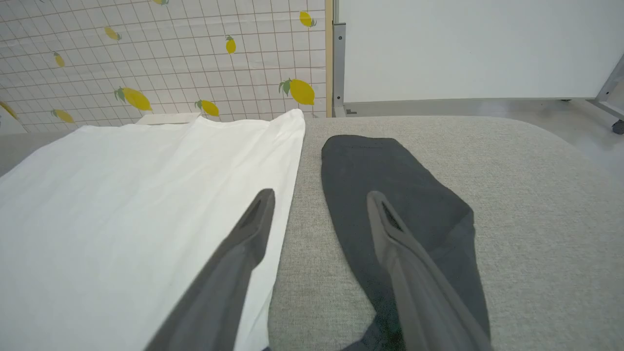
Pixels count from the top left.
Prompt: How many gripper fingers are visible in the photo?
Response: Two

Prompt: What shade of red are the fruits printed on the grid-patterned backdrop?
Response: They're yellow, not red

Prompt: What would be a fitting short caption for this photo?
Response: Gripper above two cloths

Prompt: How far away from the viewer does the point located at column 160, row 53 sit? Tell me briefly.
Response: 74.2 centimetres.

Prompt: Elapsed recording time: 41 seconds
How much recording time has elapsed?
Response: The elapsed recording time is 41 seconds.

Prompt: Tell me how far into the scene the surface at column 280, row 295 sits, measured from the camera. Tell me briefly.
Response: 14.8 centimetres from the camera.

